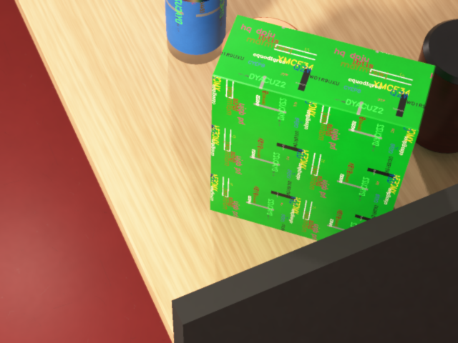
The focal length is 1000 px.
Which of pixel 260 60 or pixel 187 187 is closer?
pixel 260 60

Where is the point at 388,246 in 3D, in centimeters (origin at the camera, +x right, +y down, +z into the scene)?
(11.8, 5.6, 73.7)

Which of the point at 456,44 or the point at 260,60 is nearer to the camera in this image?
the point at 260,60

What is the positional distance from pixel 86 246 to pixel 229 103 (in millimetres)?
928

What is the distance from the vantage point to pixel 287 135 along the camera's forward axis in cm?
75.0

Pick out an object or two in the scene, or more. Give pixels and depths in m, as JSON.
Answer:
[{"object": "box", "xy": [310, 128], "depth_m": 0.733}]

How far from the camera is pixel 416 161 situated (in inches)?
36.04

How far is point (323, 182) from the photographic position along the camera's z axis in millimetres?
788

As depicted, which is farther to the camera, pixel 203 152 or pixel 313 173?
pixel 203 152

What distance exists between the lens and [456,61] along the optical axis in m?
0.838

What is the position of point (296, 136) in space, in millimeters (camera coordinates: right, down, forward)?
(51, -26, 747)

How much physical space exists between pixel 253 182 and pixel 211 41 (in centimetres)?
18.5

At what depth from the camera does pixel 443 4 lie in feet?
3.336

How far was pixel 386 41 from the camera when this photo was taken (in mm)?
989

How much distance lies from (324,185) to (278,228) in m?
0.095

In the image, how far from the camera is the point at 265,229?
0.874 m

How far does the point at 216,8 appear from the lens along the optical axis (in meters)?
0.910

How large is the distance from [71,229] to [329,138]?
3.171 ft
